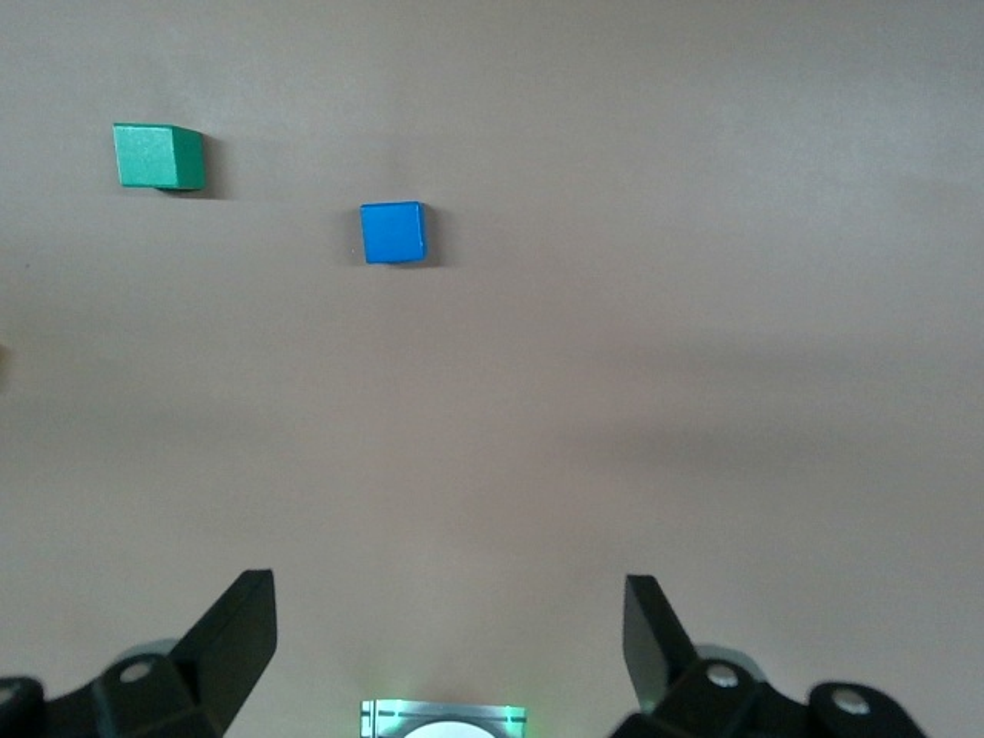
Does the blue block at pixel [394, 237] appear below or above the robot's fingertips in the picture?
above
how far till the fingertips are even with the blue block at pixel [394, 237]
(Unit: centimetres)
37.1
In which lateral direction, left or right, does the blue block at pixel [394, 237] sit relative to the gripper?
left
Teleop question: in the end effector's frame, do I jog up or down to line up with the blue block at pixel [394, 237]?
up
